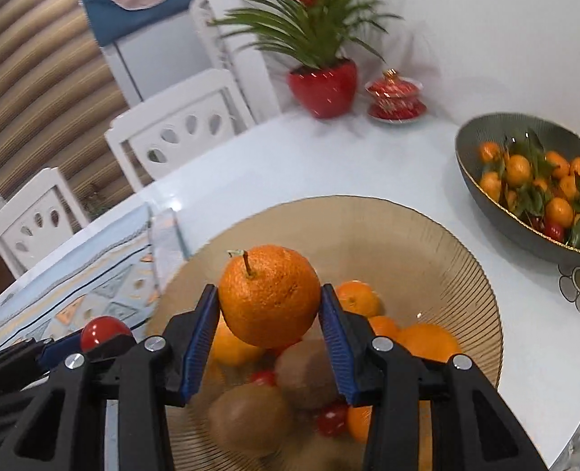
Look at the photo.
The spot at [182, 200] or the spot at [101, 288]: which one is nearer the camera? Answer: The spot at [101, 288].
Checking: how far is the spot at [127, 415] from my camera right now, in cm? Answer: 4.6 cm.
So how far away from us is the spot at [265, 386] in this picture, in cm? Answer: 16.7 cm.
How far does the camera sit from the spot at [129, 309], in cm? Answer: 30.4 cm.
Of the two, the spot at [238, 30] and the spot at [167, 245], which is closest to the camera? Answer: The spot at [167, 245].
